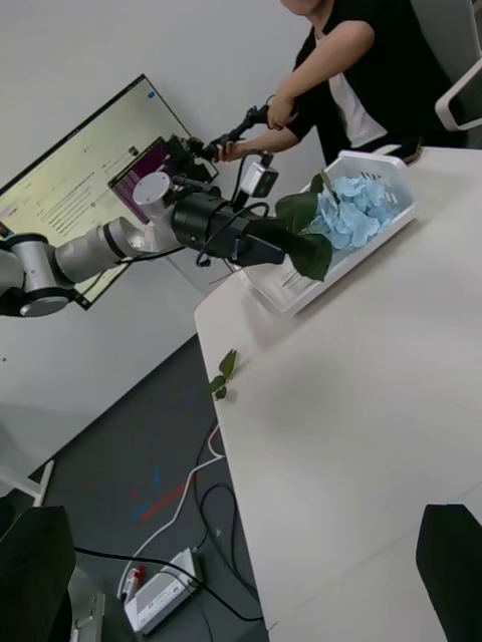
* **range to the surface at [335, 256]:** 85cm.
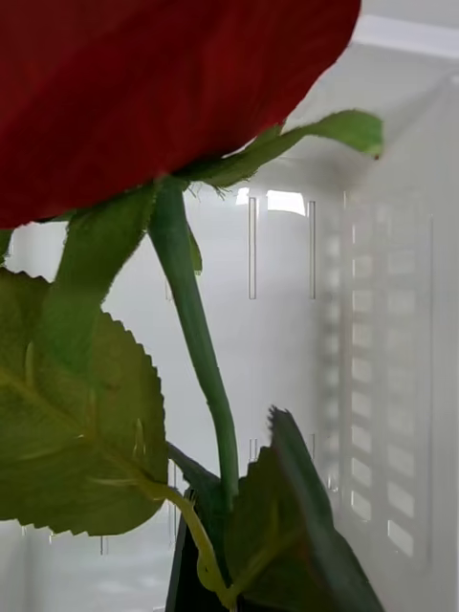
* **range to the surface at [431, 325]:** 22cm.
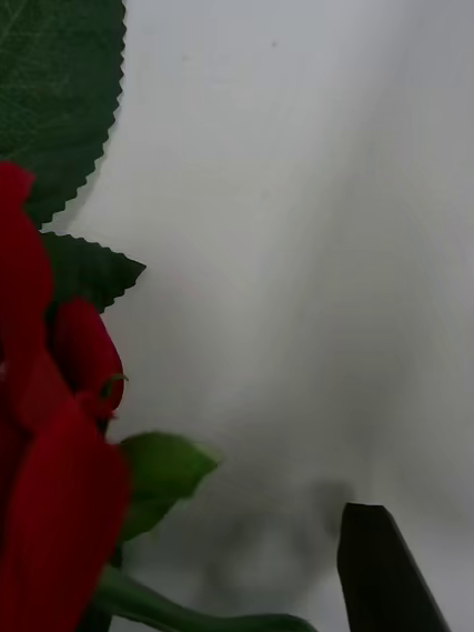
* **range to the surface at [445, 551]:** 11cm.
